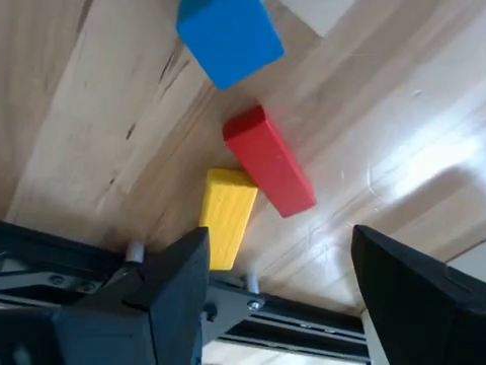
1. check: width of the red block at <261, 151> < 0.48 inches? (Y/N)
N
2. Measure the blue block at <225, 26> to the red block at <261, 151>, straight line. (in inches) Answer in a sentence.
That's roughly 2.9 inches.
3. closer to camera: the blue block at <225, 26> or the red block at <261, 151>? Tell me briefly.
Looks like the blue block.
